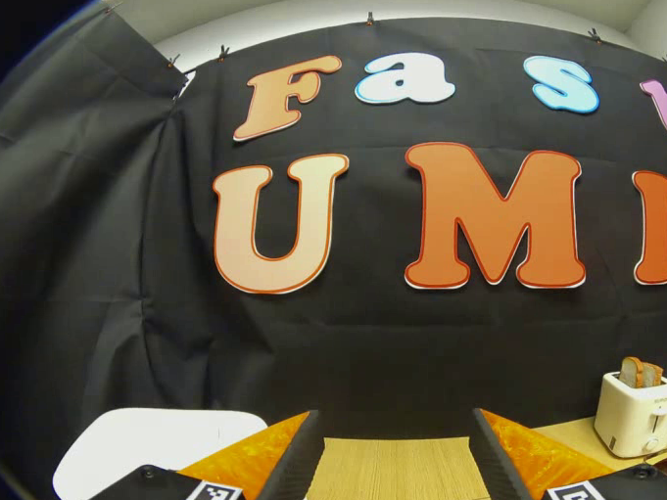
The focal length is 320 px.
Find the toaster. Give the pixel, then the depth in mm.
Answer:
[637,412], 250 mm

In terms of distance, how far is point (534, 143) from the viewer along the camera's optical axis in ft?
1.72

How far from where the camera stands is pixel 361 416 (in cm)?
57.3

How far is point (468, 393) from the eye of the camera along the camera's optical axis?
520 millimetres

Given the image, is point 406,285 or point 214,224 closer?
point 406,285

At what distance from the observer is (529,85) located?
54.7cm

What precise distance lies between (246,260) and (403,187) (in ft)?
1.18

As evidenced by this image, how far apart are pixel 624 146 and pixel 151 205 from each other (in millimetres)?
1212

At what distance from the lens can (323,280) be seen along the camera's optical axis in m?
0.60

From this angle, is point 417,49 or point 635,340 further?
point 417,49

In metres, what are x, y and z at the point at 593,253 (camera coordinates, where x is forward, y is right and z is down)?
(0.453, 0.493, -0.006)

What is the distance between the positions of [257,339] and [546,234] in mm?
627

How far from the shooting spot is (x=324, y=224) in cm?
60.6

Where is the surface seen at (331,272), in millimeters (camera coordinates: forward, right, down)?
(593, -4, 48)

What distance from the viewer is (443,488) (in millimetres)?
362

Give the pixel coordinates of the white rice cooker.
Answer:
(142, 443)

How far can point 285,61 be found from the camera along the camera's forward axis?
2.542 feet

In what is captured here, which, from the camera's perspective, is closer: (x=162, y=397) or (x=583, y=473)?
(x=583, y=473)

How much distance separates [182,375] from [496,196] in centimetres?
84.1
